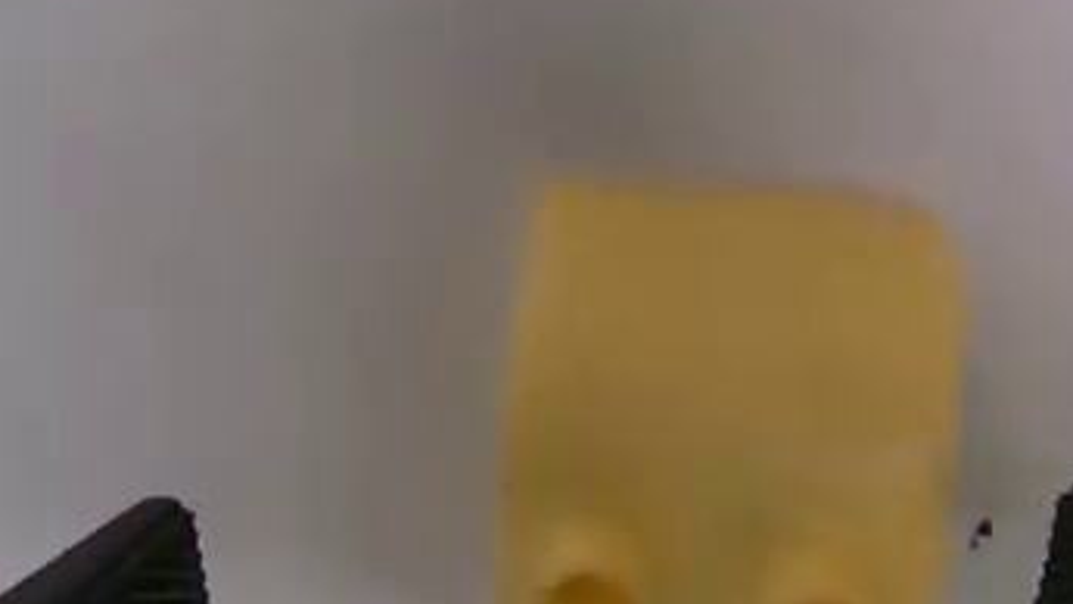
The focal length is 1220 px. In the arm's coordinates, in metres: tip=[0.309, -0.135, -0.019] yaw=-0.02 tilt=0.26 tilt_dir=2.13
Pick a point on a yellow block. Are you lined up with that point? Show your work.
Yellow block: at (723, 456)
Spot straight below the gripper: (627, 561)
Gap right in the picture: about 0.008 m
Gap up in the picture: about 0.013 m
Picture right, in the arm's axes = (cos(yaw), sin(yaw)) = (cos(-0.02), sin(-0.02)) = (1.000, -0.020)
Picture up, in the arm's axes = (-sin(yaw), cos(yaw)) = (0.020, 1.000)
Move = gap right * picture right + gap up * picture up = 0.008 * (1.000, -0.020) + 0.013 * (0.020, 1.000) = (0.008, 0.013) m
Target = tip + move = (0.309, -0.135) + (0.008, 0.013) = (0.317, -0.122) m
Length of the move = sqrt(0.008^2 + 0.013^2) = 0.015 m
Lined up (within 0.02 m)? 0.015 < 0.02, so yes
